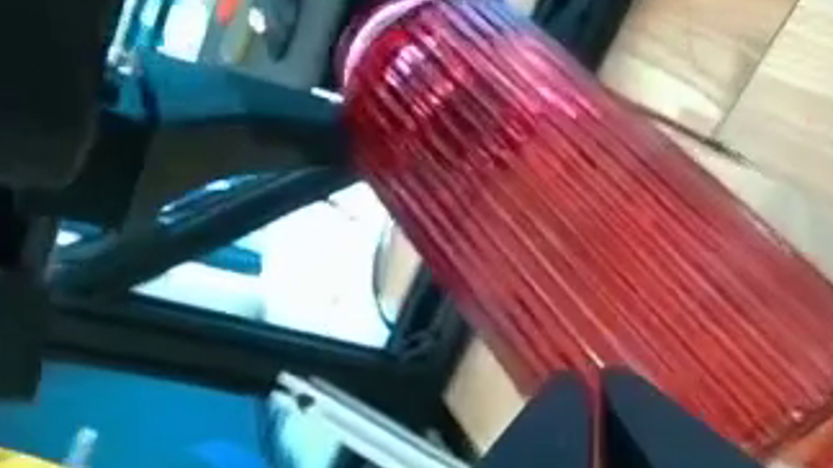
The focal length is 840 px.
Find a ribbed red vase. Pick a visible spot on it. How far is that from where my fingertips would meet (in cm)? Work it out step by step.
Where the fingertips would meet: pixel (590, 405), depth ≈ 10.9 cm
Ribbed red vase: pixel (610, 325), depth ≈ 14.2 cm
Ahead = object depth - fingertip depth = 14.2 - 10.9 = 3.3 cm
Right of the fingertips ≈ 0.6 cm
Down from the fingertips ≈ -0.8 cm
Total distance = √(ahead² + right² + down²) = √(3.3² + 0.6² + (-0.8)²) = 3.4 cm
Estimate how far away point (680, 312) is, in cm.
13.8
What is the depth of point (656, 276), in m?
0.142
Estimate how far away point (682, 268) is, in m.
0.142
